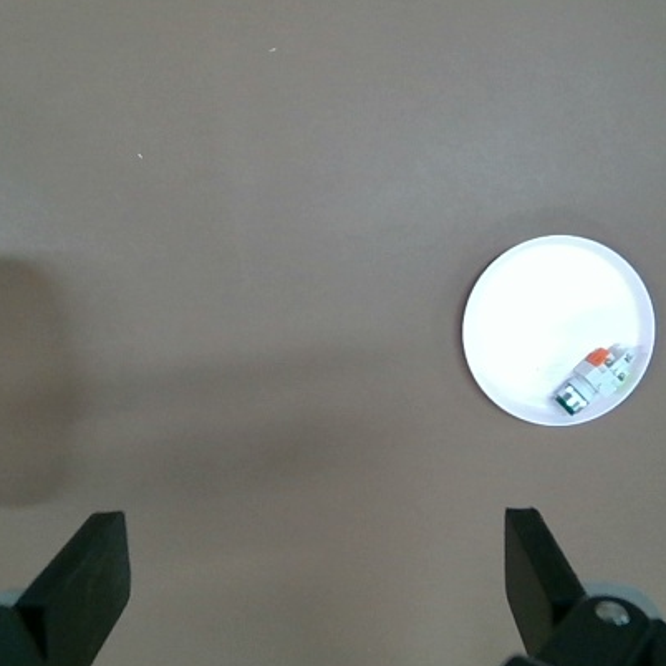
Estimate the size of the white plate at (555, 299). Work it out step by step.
Actual size: about 18.6 cm
Edges: (463, 330), (655, 330)
Apparent size = 655 - 463 = 192 px
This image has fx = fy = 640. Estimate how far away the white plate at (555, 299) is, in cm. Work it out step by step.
Depth = focal length * actual size / apparent size = 640 * 18.6 / 192 = 62.0 cm
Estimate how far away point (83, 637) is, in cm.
12.5
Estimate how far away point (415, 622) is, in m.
0.658
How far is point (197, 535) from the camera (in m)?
0.658
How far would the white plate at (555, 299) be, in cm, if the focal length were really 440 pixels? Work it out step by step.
Depth = focal length * actual size / apparent size = 440 * 18.6 / 192 = 42.6 cm
